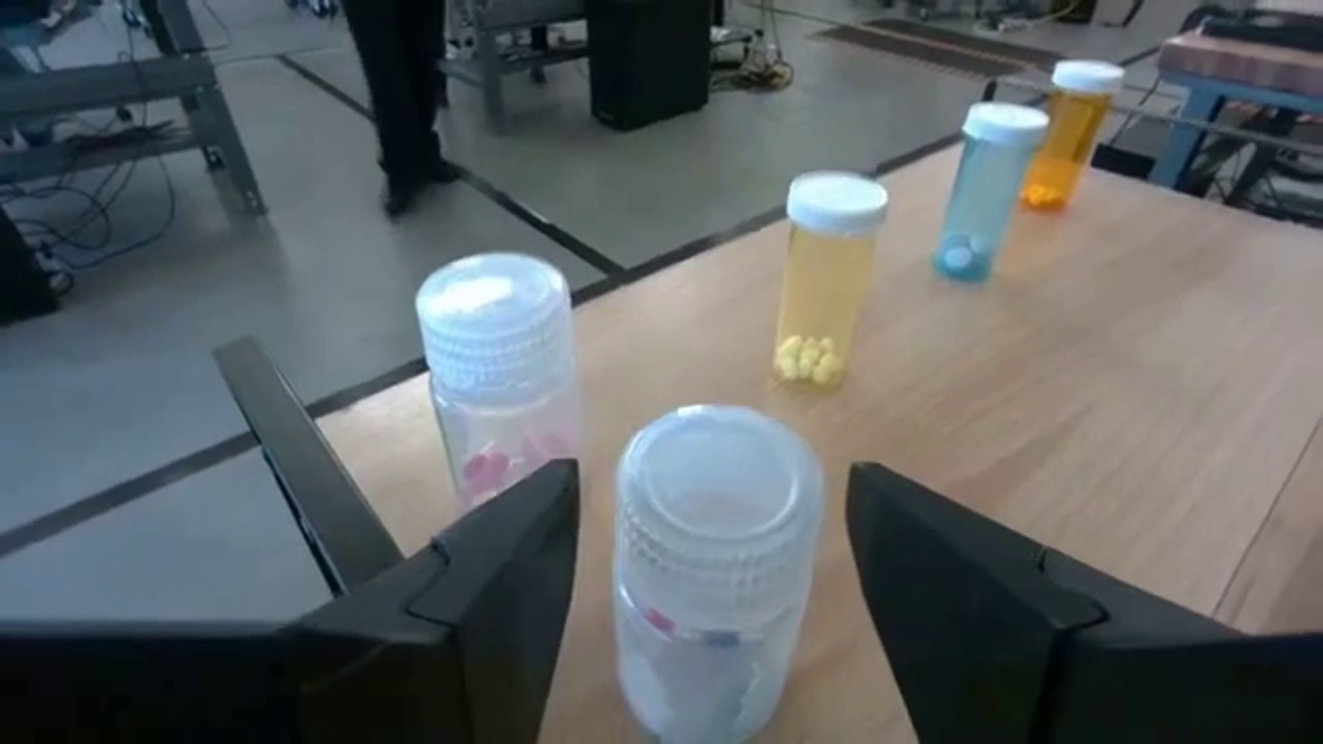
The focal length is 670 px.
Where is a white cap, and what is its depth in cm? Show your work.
Pixel: (838, 199)
Edges: (788, 203), (885, 203)
Apparent size = 885 - 788 = 97 px
Real size ≈ 2.5 cm
Depth = focal length × real size / apparent size = 670 × 2.5 / 97 = 17.3 cm
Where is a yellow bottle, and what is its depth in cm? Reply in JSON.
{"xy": [1086, 81], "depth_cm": 28.2}
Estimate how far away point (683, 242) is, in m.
2.29
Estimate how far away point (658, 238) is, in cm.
230.3
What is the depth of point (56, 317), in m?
1.91
